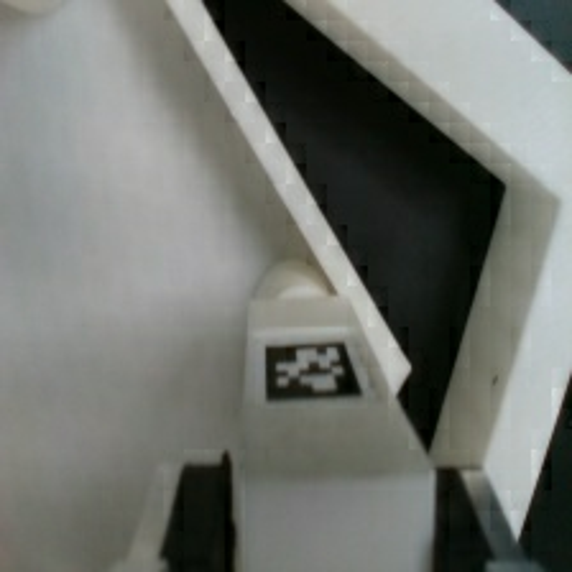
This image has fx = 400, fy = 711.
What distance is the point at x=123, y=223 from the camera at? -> About 0.141 meters
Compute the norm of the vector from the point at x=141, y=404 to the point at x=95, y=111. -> About 0.061 meters
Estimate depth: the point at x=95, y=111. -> About 0.136 meters
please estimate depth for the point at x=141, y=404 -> About 0.150 meters
